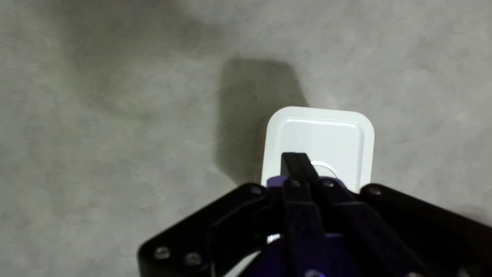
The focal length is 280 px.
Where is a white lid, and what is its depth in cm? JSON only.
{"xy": [328, 134], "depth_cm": 26.9}
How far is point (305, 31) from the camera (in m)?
0.423
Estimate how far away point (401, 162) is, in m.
0.443
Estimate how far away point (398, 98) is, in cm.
43.4
